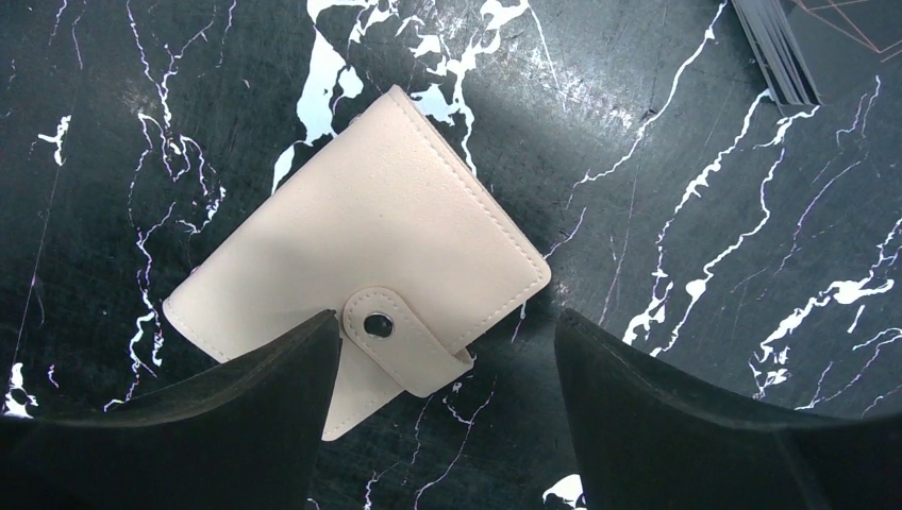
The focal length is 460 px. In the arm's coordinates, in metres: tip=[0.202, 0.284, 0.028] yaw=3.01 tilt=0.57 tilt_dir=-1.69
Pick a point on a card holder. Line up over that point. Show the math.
Card holder: pixel (383, 241)
Where the gripper would land: (445, 318)
Gap right in the image ≈ -0.019 m
Gap up in the image ≈ 0.027 m
Image right, in the arm's axes = (cos(yaw), sin(yaw)) = (cos(3.01), sin(3.01)) = (-0.991, 0.131)
Image up, in the arm's axes = (-sin(yaw), cos(yaw)) = (-0.131, -0.991)
Move = gap right * image right + gap up * image up = -0.019 * (-0.991, 0.131) + 0.027 * (-0.131, -0.991) = (0.015, -0.029) m
Goal = tip + move = (0.202, 0.284) + (0.015, -0.029) = (0.217, 0.255) m
Length of the move = sqrt(0.015^2 + (-0.029)^2) = 0.033 m
Lined up before moving (within 0.02 m)? 0.033 >= 0.02, so no
